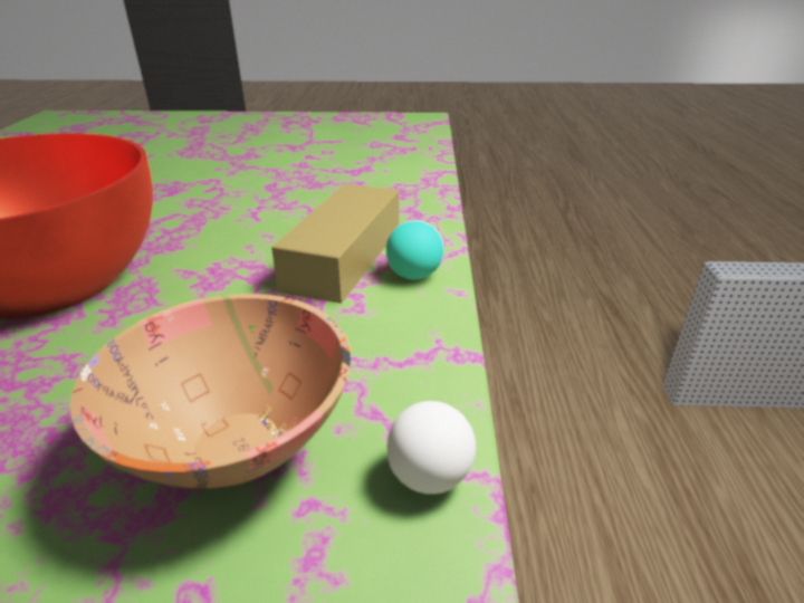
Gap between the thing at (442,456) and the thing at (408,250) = 15 cm
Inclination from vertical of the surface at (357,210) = 90 deg
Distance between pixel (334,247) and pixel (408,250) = 5 cm
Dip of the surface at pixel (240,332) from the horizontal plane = 58 deg
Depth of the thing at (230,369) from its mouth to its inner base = 5 cm
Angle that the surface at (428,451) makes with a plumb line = 41 deg
